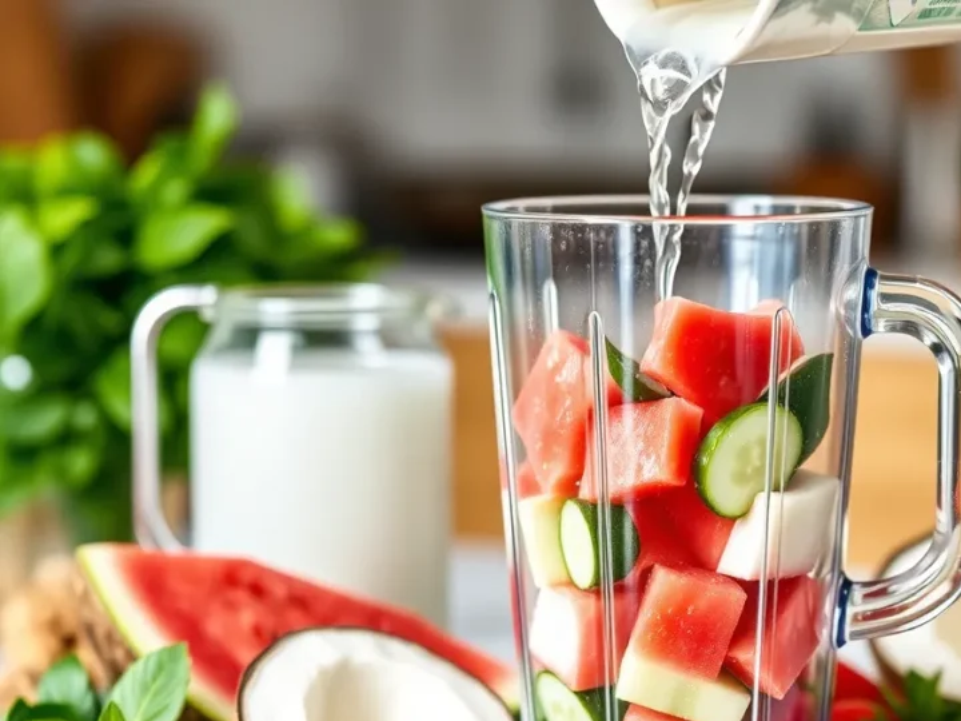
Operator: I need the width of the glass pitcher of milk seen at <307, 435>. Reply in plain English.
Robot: 13.8 centimetres
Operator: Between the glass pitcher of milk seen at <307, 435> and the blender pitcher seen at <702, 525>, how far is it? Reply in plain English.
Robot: Straight line: 31.6 centimetres.
